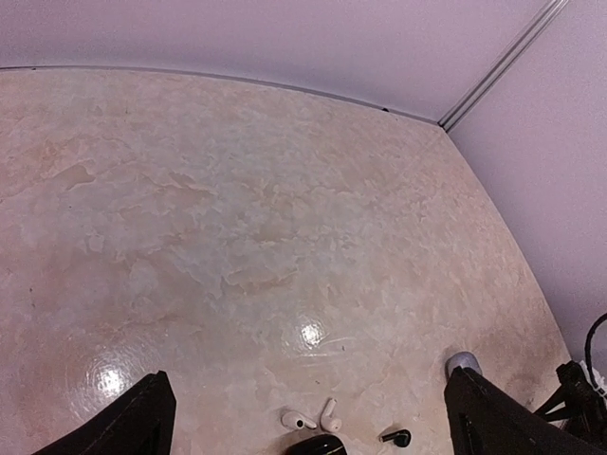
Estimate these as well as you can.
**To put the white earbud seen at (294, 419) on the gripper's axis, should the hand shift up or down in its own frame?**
down

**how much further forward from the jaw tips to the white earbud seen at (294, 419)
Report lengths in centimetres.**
8.6 cm

